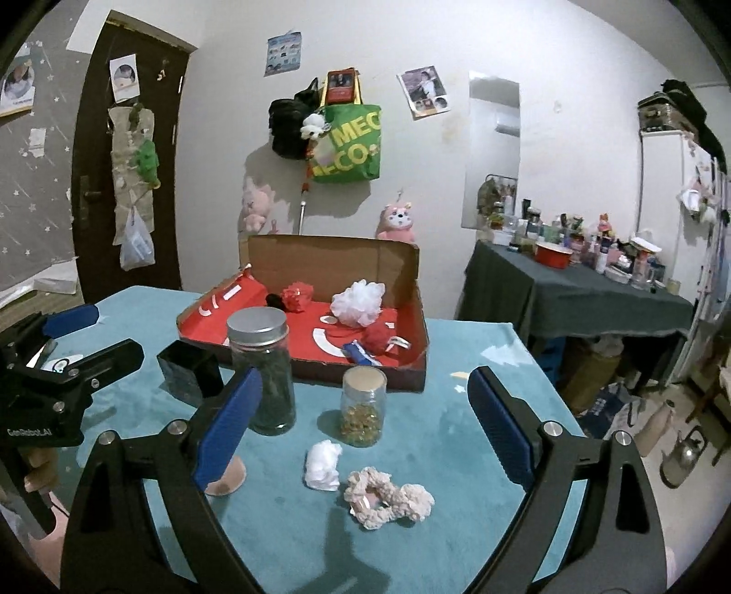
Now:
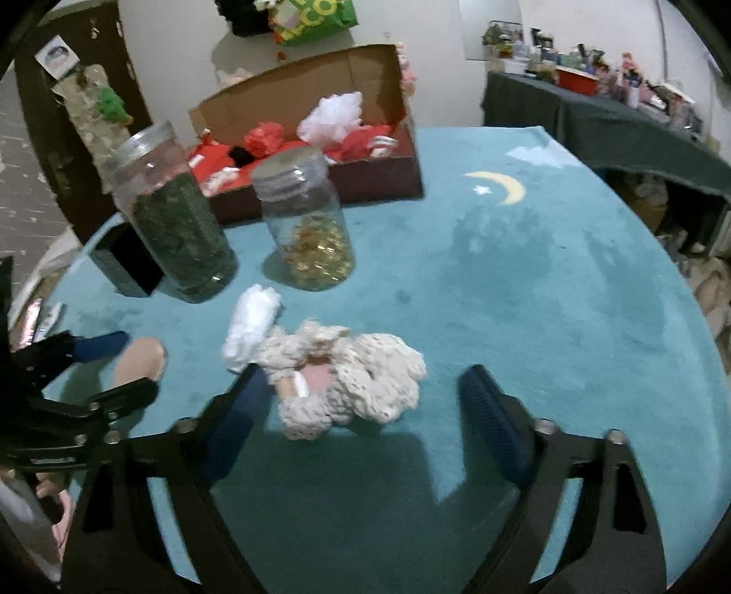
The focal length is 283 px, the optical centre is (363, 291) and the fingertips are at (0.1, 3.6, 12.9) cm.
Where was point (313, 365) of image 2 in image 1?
[369, 489]
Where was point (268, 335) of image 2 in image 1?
[337, 470]
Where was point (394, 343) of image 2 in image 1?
[421, 489]
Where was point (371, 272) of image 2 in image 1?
[392, 440]
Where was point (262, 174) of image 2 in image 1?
[352, 384]
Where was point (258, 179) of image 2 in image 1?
[349, 386]
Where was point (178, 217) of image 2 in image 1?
[278, 384]
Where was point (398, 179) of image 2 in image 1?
[411, 381]
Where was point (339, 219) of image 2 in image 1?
[384, 412]
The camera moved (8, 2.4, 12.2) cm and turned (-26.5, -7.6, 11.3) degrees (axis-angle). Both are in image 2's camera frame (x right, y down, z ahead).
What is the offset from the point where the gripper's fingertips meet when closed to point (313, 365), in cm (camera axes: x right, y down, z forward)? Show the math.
In image 1: (369, 489)
Lens distortion: too large to triangulate
Estimated depth ≈ 12.5 cm
Right of the camera ≈ -2.3 cm
Down from the camera ≈ 3.4 cm
From the fingertips = (right, down, depth) - fingertips = (-2.3, 3.4, 12.5) - (0.1, 3.6, 12.9) = (-2.4, -0.2, -0.4) cm
Between the fingers? maybe
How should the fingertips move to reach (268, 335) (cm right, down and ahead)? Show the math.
In image 1: (337, 470)
Lens distortion: large, but it mostly cancels out here
With the camera's turn undone = (337, 470) rotated by (26.5, 7.6, -11.3) degrees = (395, 319)
Disparity in x = 395 - 268 = 127 px
Pixels from centre = 395 - 363 = 32 px
Depth = (focal length × move right - pixels from centre × move ahead) / disparity = (283 × 8 - 32 × 12.2) / 127 = (2264 - 390.4) / 127 = 1873.6 / 127 = 14.8 cm
Right of the camera ≈ -5.1 cm
Down from the camera ≈ 2.4 cm
From the fingertips = (right, down, depth) - fingertips = (-5.1, 2.4, 14.8) - (0.1, 3.6, 12.9) = (-5.2, -1.2, 1.9) cm
Between the fingers? no
